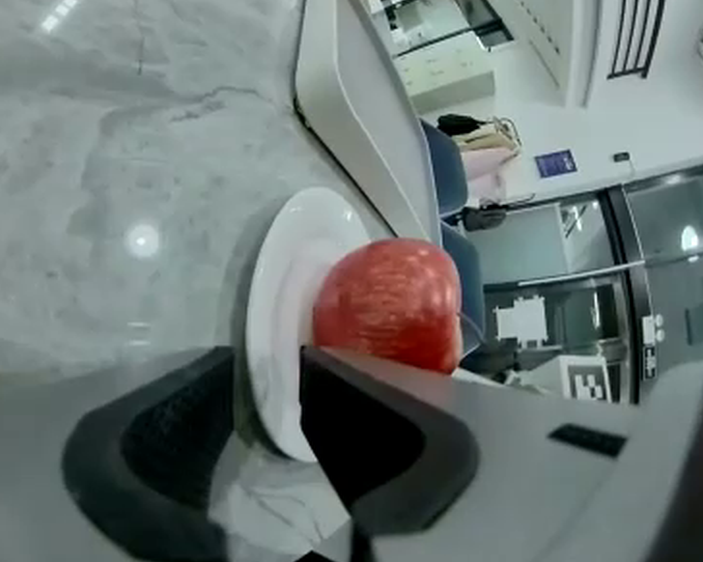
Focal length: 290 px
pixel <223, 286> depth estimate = 102 mm
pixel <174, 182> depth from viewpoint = 81 mm
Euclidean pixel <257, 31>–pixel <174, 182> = 113 mm
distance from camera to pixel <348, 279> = 130 mm
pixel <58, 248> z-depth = 50 mm
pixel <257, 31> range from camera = 118 mm
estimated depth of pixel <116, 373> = 65 mm
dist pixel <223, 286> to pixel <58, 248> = 58 mm
